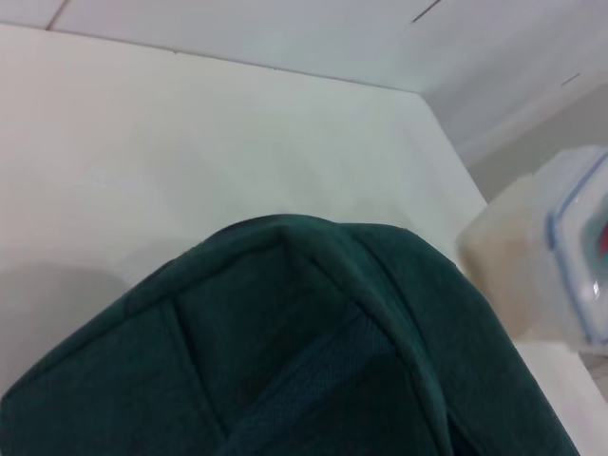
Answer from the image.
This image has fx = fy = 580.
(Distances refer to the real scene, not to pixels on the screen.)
the point at [560, 61] / the point at [81, 304] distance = 1018 mm
Euclidean the point at [559, 37]–the point at [63, 146] = 839 mm
the point at [323, 205] distance to camera = 534 mm
the point at [81, 304] range from camera = 310 mm
depth to the point at [243, 86] = 528 mm
farther item, the point at [559, 37] vs the point at [47, 244] = The point at [559, 37]
